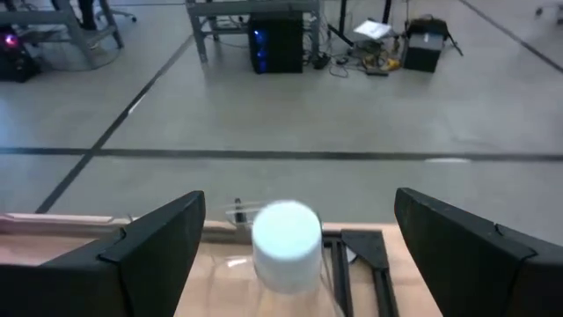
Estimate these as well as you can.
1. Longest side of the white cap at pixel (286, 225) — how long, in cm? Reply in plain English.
The maximum extent of the white cap at pixel (286, 225) is roughly 4.1 centimetres.
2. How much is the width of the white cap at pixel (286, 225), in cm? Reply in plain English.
The real-world width of the white cap at pixel (286, 225) is close to 2.8 centimetres.
